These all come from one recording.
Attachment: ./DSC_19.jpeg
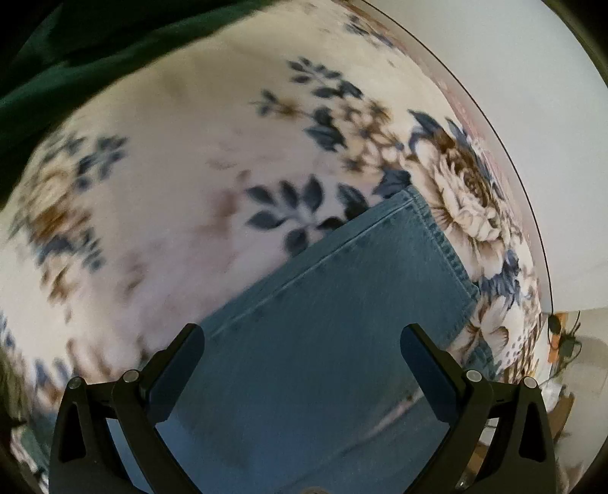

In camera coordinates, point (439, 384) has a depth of 7.5 cm.
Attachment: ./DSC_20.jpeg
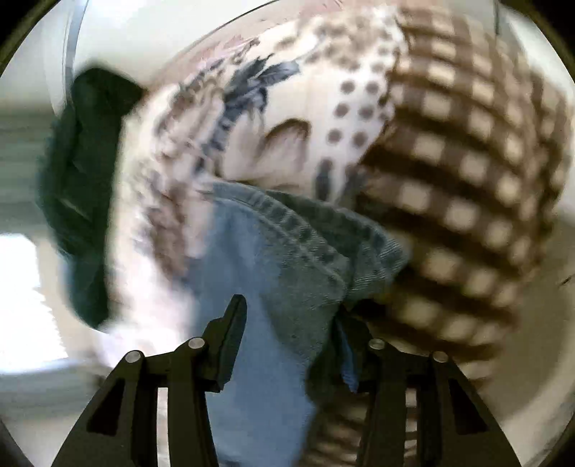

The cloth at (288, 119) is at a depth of 19.5 cm.
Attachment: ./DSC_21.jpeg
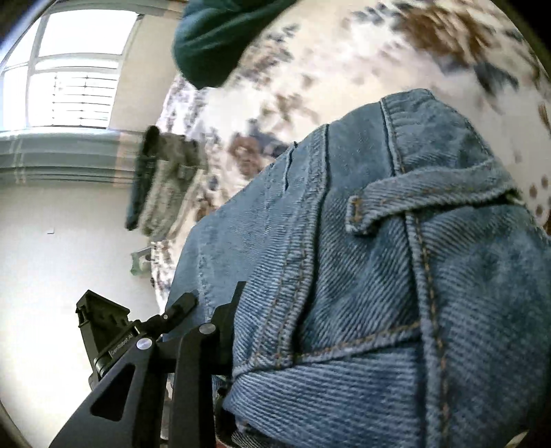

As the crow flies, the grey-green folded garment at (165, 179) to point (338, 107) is 54.3 cm.
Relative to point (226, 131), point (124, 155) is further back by 109.3 cm.
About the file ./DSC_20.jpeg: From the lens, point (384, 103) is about 14.2 cm away.
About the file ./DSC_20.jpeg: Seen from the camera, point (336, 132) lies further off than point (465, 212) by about 5.4 cm.
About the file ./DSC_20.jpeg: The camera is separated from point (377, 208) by 15.1 cm.
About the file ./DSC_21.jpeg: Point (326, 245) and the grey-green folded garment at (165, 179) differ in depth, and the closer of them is point (326, 245).
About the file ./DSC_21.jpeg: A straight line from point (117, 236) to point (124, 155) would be 87.7 cm long.
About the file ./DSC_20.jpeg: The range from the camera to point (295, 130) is 19.0 cm.
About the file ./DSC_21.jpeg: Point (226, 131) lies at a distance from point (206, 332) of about 57.5 cm.
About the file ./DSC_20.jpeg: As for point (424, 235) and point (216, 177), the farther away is point (216, 177).
